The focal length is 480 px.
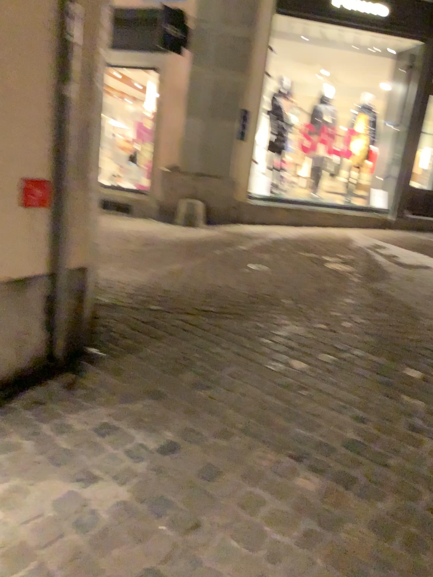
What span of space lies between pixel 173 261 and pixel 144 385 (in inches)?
92.5

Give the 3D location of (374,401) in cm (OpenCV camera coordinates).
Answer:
(73, 55, 220)

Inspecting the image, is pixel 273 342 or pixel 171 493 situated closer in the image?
pixel 171 493

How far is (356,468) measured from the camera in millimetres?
1762

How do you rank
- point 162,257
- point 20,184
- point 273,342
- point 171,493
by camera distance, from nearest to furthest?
point 171,493, point 20,184, point 273,342, point 162,257

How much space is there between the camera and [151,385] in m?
2.20

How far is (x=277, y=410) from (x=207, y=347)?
0.64 metres

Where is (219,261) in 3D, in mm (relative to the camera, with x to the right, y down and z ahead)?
(29, -198, 4578)

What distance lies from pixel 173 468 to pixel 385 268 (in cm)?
368

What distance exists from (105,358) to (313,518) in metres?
1.28

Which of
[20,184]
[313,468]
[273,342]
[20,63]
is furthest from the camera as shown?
[273,342]

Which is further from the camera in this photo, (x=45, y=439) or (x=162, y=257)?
(x=162, y=257)

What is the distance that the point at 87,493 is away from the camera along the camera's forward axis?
61.9 inches

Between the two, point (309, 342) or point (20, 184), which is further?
point (309, 342)

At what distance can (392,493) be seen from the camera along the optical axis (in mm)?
1668

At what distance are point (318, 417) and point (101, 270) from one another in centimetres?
243

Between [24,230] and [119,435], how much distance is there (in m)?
0.98

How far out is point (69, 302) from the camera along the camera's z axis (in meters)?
2.44

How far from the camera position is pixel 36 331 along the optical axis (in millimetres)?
2297

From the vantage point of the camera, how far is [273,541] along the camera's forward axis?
1.46 meters

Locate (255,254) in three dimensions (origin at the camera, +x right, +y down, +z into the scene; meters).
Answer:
(0.41, -0.29, 4.98)

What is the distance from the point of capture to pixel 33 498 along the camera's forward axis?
1.54 m

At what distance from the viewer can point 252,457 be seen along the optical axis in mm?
1791
